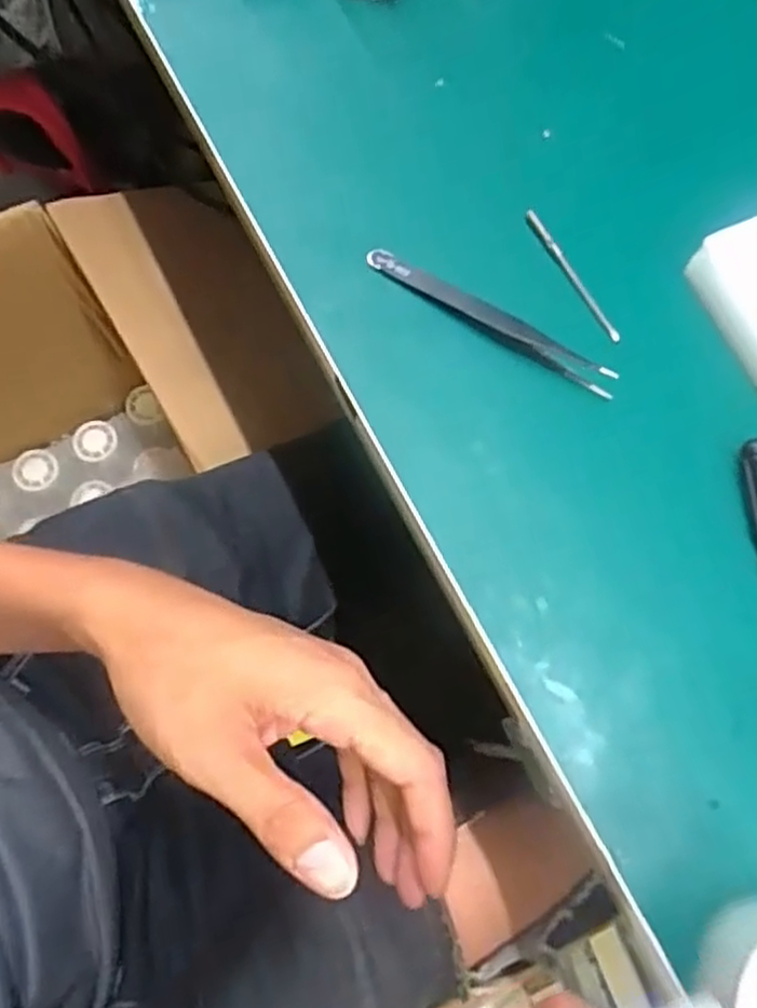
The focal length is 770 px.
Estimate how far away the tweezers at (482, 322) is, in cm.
34.8
